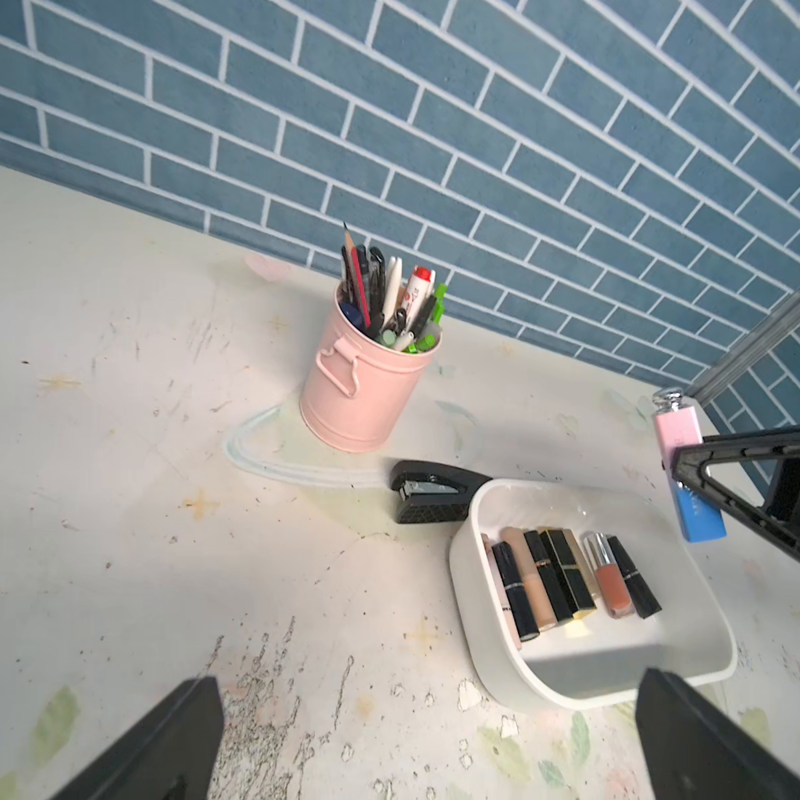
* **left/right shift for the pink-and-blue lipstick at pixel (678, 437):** Right 13 centimeters
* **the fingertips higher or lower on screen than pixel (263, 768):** Higher
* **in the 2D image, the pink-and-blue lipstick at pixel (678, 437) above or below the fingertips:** Above
